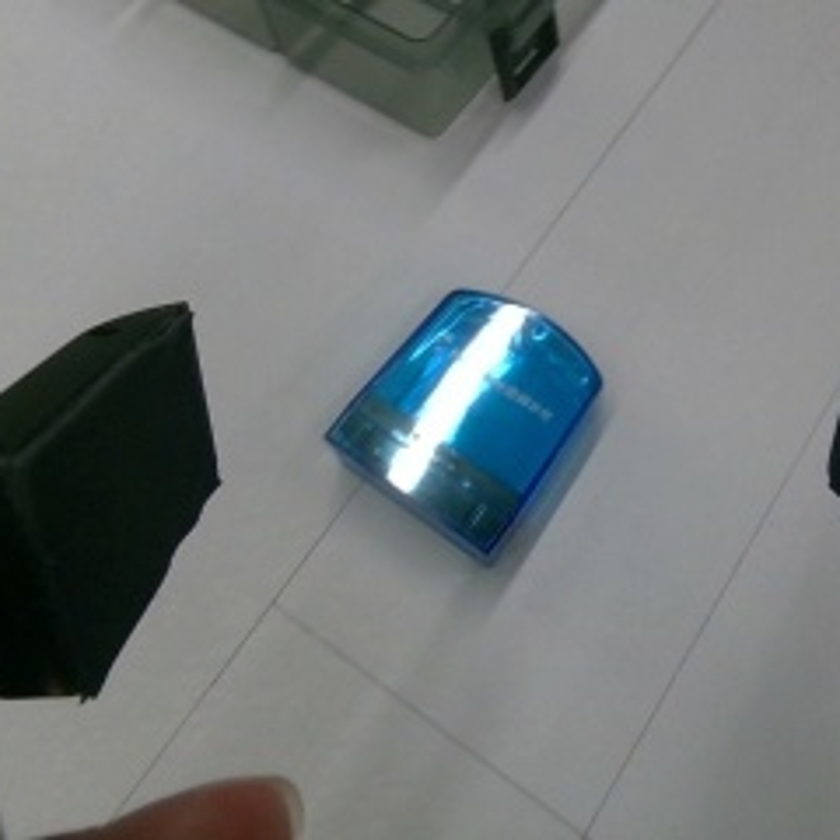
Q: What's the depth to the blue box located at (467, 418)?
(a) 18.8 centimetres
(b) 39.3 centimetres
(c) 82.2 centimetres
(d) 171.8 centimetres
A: a
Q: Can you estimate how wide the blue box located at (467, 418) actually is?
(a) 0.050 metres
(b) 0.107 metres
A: a
